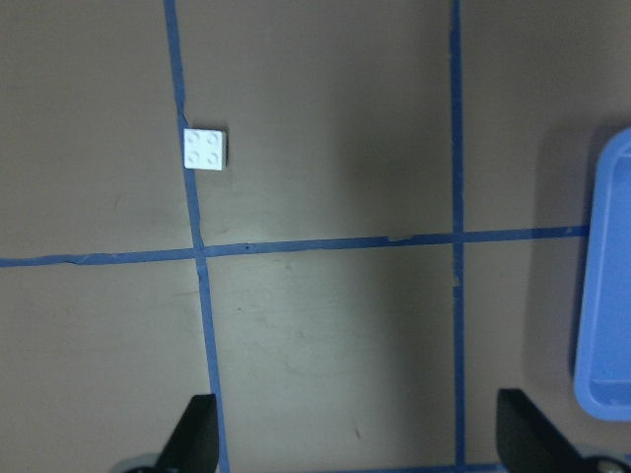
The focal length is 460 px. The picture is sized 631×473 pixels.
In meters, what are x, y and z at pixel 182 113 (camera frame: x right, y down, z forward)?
(-0.121, -0.111, 0.409)

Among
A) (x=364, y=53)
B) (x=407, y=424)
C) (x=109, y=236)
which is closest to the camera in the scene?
(x=364, y=53)

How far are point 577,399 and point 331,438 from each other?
0.236 m

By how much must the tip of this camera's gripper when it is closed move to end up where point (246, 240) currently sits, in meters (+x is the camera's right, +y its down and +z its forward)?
(-0.079, -0.055, 0.270)

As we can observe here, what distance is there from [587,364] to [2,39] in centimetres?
59.6

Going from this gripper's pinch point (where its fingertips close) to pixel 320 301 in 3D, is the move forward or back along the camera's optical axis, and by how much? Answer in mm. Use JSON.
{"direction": "forward", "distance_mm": 280}

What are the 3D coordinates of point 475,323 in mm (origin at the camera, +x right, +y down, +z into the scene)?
(153, 83, 444)

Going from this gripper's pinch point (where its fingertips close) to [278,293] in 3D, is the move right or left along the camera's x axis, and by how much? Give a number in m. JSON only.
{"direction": "left", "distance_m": 0.050}

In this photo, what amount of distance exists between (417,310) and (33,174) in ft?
1.249

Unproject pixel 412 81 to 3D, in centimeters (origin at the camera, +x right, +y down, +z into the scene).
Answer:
(8.3, -13.8, 40.3)

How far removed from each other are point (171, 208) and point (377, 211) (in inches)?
7.53

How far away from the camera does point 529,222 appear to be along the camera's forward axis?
42.4cm

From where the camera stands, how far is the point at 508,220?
1.393 ft

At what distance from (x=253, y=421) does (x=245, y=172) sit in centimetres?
25.0

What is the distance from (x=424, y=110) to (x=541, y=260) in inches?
7.07

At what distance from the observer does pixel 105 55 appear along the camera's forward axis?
40.0cm

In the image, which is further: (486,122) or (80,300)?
(80,300)

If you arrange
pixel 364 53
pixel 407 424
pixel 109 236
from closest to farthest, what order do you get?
pixel 364 53 → pixel 109 236 → pixel 407 424

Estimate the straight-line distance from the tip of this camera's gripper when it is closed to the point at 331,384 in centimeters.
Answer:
30.9

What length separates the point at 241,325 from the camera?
17.52 inches

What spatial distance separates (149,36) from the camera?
15.64 inches

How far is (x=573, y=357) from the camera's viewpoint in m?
0.449

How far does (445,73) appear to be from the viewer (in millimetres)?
401

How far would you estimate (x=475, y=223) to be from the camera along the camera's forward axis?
1.395 feet

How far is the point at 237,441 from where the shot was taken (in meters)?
0.468

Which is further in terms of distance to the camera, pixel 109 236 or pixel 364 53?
pixel 109 236

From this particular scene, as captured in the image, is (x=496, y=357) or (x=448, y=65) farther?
(x=496, y=357)
